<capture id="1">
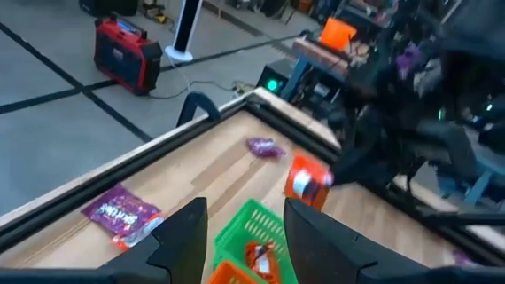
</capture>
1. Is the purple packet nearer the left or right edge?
left
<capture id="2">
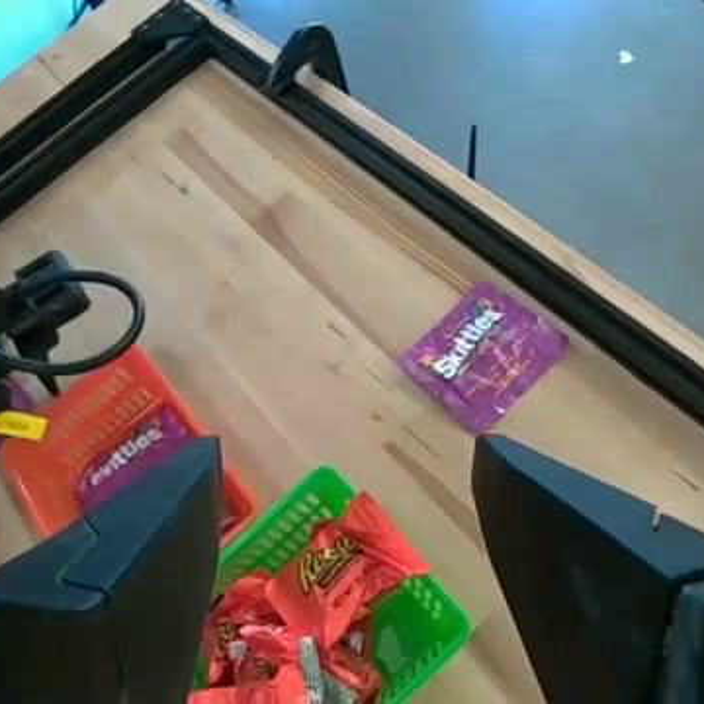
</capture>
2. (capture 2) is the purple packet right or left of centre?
right
